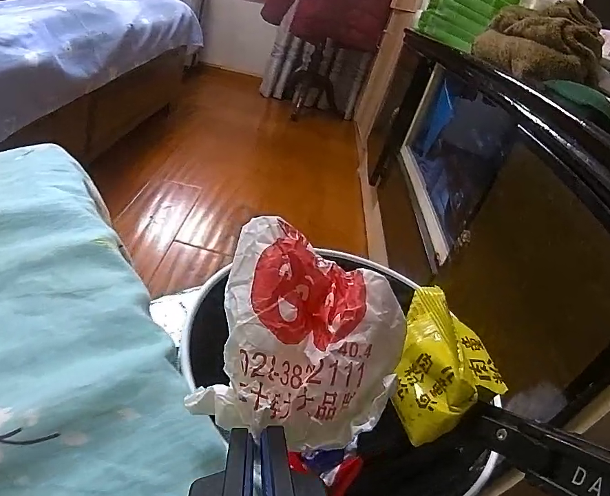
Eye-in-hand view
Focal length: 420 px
Looking at this photo, what's the depth of the crumpled white wrapper (centimeters)? Around 11.9 cm.
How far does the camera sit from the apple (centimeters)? Not in view.
